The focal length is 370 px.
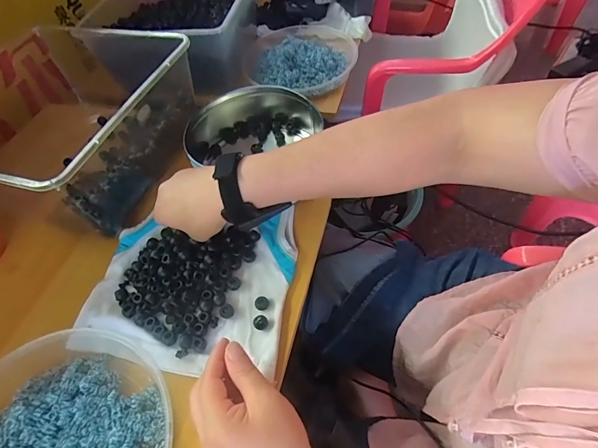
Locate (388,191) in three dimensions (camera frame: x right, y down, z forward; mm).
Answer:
(90, -33, 371)

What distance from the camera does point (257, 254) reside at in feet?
1.517

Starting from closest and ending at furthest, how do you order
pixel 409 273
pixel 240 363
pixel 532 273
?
pixel 240 363, pixel 532 273, pixel 409 273

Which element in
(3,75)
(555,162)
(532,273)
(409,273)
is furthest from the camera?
(3,75)

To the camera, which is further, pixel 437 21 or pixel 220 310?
pixel 437 21

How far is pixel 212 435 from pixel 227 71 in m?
0.607

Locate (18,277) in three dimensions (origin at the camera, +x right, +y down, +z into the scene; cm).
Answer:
(-37.8, 7.2, 49.4)

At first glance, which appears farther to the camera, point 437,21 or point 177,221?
point 437,21

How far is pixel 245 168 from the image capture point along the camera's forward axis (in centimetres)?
36.0

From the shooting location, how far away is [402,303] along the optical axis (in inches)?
19.15

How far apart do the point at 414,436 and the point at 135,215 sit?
0.450 m

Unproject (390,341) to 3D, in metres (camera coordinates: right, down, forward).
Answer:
(0.124, 0.159, 0.496)

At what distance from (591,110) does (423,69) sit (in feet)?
1.848

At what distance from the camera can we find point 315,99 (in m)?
0.703

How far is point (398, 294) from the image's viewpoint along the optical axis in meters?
0.488

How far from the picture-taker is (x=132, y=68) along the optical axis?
0.692m

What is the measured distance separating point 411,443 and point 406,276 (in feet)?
0.640

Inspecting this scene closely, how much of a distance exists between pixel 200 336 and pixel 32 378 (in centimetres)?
17.9

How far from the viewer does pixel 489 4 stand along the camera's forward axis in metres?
0.775

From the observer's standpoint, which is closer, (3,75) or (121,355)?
(121,355)

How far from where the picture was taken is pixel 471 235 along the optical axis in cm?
103.6

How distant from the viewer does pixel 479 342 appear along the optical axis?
413 millimetres

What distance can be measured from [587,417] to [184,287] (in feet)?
1.235
